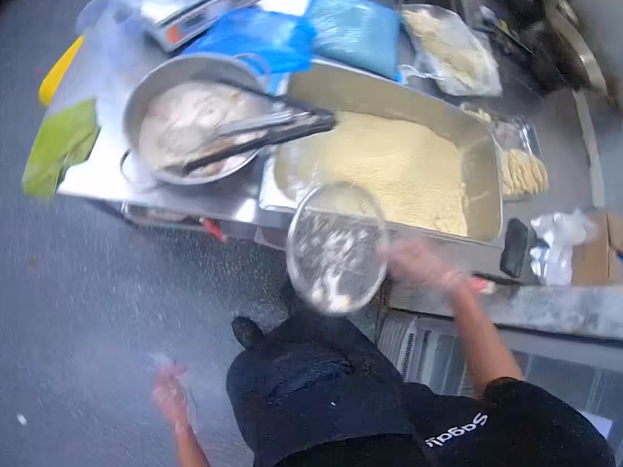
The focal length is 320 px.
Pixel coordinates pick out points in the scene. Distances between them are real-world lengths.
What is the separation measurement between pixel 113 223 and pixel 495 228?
1.406 m

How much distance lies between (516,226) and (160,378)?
96.7 cm

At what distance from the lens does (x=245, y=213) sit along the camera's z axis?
0.747 m

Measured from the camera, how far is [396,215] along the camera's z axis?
65.7 cm

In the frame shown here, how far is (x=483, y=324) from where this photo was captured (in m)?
0.378

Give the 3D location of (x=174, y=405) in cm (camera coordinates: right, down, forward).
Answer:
(-24.6, 29.8, 45.6)

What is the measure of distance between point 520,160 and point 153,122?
914 mm

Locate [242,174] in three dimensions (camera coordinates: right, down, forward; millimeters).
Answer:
(-147, -127, 654)

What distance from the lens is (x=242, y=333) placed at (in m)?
1.261

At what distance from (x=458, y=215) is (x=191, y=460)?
77.2 cm

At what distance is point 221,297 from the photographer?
49.77 inches

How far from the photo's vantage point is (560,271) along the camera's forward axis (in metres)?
0.713

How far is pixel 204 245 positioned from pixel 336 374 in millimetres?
996

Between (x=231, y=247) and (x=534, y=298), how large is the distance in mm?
1136

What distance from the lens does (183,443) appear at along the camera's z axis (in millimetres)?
411

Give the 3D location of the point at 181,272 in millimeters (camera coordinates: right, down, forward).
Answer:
(-554, 158, 1251)

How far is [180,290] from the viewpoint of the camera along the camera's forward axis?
1228 mm

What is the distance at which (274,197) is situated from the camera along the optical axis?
48.4cm
